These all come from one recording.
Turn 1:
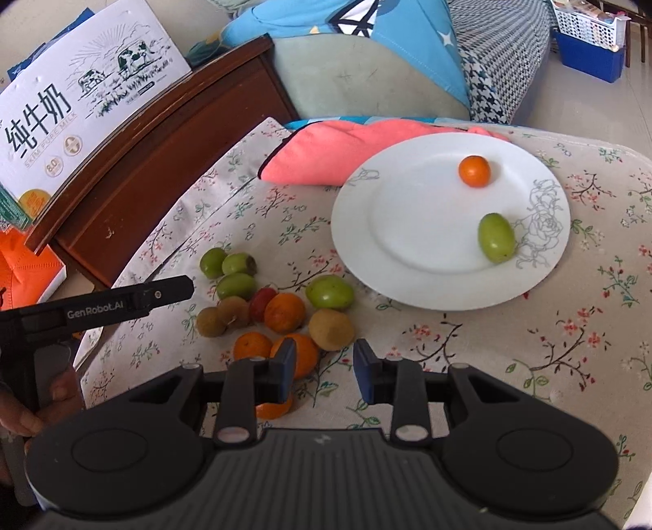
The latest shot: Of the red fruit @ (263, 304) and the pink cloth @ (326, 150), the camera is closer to the red fruit.
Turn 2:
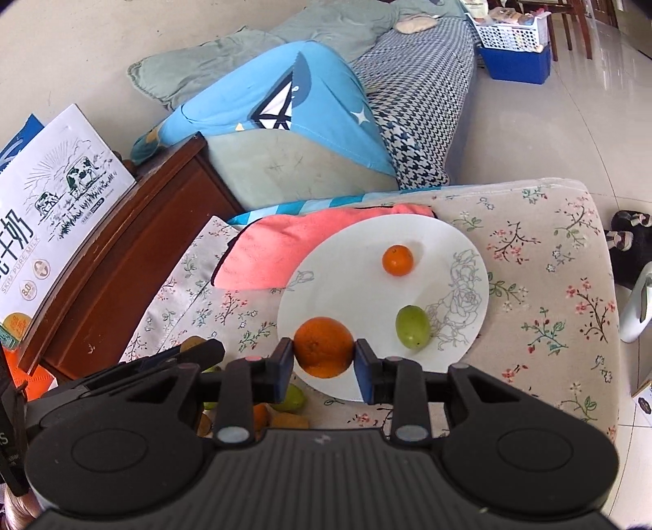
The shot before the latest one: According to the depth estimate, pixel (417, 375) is 8.4cm from the camera.
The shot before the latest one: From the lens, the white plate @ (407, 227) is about 24.2cm away.
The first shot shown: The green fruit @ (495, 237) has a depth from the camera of 17.8cm.
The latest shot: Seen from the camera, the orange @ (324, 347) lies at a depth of 13.3cm.
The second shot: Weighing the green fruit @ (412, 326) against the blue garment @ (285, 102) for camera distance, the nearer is the green fruit.
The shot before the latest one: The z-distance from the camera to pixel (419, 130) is 30.1cm.
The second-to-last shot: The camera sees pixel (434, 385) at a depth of 8.6cm.
